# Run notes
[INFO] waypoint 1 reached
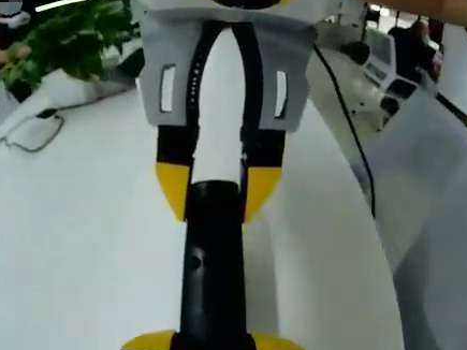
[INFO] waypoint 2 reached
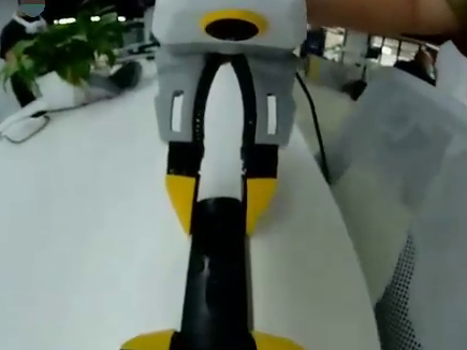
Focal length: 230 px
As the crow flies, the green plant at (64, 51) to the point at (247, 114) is 55.3 cm.
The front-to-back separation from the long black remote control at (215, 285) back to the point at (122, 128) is 23.2 cm.
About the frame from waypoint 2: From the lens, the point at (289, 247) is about 16.5 cm away.
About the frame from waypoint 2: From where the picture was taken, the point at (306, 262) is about 15.4 cm away.
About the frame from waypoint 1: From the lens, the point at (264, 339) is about 8.2 cm away.
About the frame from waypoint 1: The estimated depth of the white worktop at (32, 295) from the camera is 15.8 cm.
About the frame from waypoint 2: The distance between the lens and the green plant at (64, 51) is 38.3 cm.
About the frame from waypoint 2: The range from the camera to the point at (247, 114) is 14.5 cm.
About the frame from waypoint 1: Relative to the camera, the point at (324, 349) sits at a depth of 14.2 cm.
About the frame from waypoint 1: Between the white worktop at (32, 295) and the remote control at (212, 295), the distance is 24.1 cm.
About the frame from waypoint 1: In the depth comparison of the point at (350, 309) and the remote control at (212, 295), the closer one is the remote control at (212, 295).
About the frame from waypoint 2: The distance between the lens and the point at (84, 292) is 12.0 cm.
